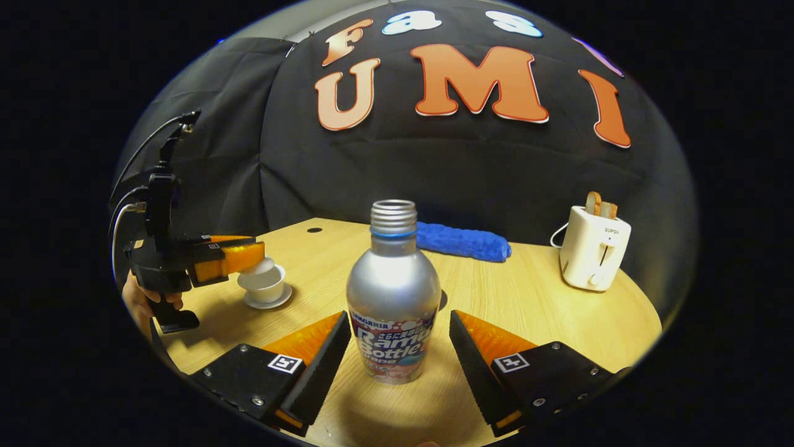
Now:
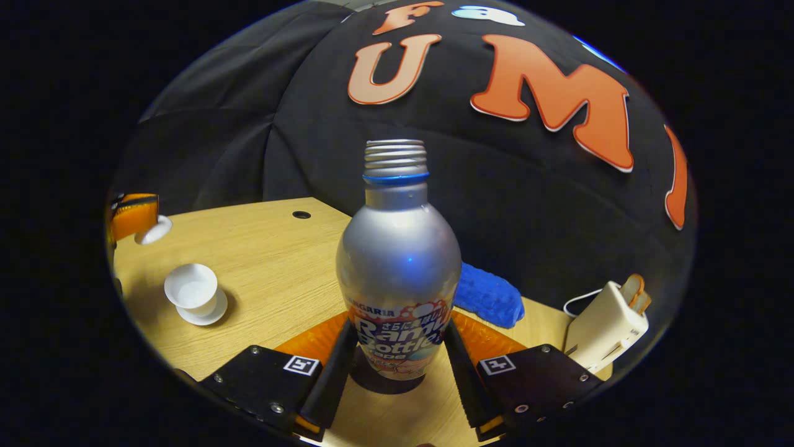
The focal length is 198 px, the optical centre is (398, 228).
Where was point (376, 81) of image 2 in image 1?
[341, 108]
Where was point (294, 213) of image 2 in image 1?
[308, 230]
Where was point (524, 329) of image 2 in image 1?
[518, 263]
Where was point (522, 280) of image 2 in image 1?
[504, 229]
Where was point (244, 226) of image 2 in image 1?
[273, 245]
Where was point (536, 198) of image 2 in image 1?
[484, 164]
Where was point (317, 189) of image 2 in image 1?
[319, 209]
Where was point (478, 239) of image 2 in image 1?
[456, 206]
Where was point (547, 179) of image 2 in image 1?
[486, 149]
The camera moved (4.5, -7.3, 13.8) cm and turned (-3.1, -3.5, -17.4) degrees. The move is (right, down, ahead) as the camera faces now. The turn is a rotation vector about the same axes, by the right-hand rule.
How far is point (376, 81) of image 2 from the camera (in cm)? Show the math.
Same point in image 1: (341, 108)
Lens distortion: too large to triangulate
Estimated depth ≈ 40.1 cm
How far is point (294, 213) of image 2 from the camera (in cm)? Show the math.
Same point in image 1: (308, 230)
Lens distortion: too large to triangulate
Estimated depth ≈ 51.8 cm
